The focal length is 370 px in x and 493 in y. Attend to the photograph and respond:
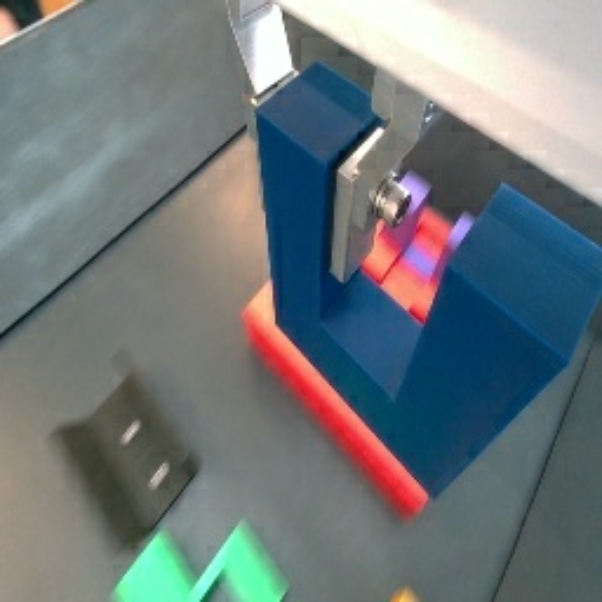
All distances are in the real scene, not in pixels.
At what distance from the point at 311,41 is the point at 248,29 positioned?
52.7cm

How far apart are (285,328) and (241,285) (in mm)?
307

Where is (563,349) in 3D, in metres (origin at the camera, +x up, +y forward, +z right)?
(-0.008, 0.079, 0.059)

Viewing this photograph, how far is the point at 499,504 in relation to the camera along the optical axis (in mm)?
376

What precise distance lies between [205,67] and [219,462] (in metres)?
0.441

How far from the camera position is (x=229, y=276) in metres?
0.486

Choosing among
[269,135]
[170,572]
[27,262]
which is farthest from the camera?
[27,262]

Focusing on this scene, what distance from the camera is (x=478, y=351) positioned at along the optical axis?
0.311 feet

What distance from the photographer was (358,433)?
35.3 cm

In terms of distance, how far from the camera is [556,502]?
1.169ft

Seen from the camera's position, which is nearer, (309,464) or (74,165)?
(309,464)

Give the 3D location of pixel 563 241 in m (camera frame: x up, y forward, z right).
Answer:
(0.011, 0.090, 0.067)

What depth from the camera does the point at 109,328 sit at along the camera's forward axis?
45.3 centimetres

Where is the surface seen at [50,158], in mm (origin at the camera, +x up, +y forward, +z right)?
(136, 464, -311)

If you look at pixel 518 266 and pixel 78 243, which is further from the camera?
pixel 78 243

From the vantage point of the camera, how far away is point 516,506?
375 millimetres

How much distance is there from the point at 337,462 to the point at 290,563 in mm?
88

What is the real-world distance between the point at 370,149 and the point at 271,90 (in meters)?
0.042

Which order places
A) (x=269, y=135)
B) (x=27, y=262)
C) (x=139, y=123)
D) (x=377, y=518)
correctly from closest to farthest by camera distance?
(x=269, y=135)
(x=377, y=518)
(x=27, y=262)
(x=139, y=123)

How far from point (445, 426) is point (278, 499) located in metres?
0.288

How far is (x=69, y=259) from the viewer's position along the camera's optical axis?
47.5cm

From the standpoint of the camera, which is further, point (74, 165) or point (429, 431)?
point (74, 165)

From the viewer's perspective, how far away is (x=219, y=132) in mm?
579
